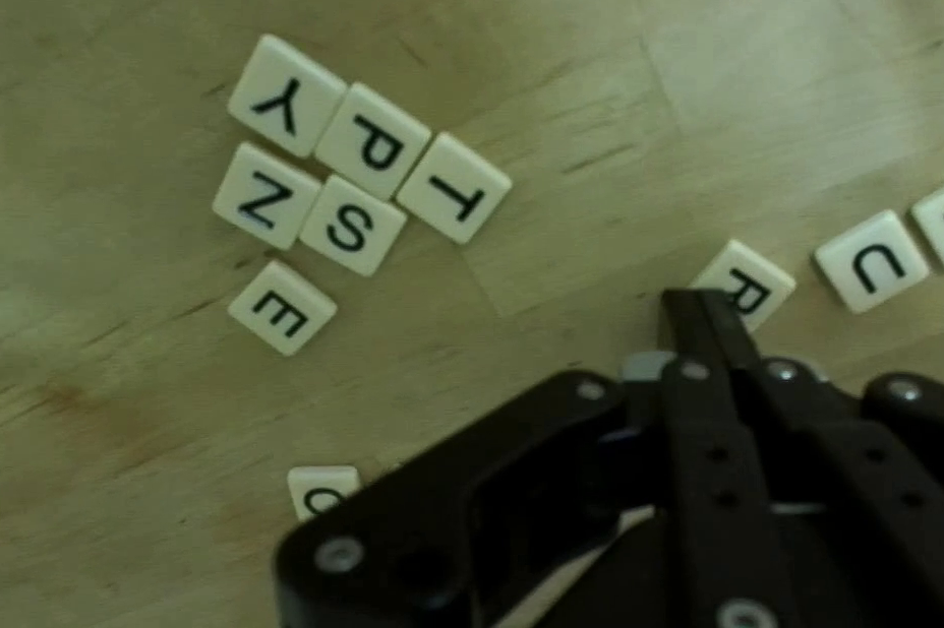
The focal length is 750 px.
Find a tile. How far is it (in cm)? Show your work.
Pixel: (873, 263)
Endpoints: (832, 284), (913, 239)
Apparent size = √((913 − 832)² + (284 − 239)²) = 93 px
Actual size ≈ 1.9 cm
Distance from the camera = focal length × actual size ÷ apparent size = 750 × 1.9 ÷ 93 = 15.3 cm
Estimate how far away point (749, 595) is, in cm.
7.1
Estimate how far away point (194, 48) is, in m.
0.152
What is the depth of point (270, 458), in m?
0.202
